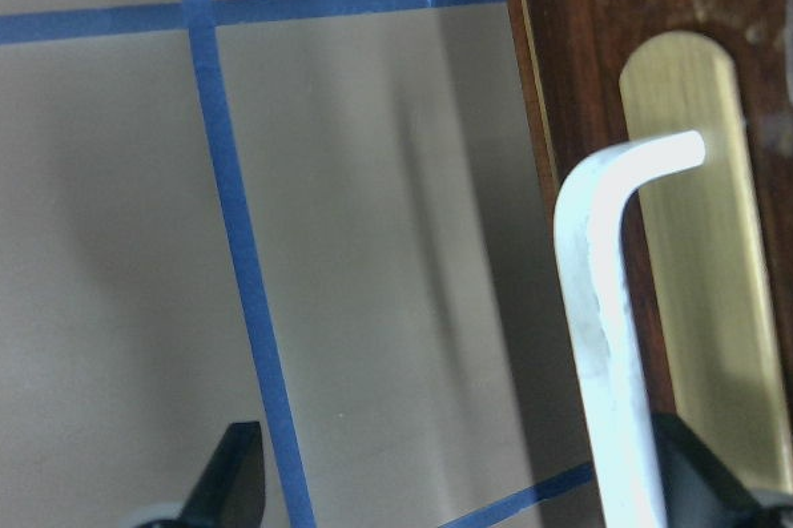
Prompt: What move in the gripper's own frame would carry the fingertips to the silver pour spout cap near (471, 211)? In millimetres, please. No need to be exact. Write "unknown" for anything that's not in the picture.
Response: unknown

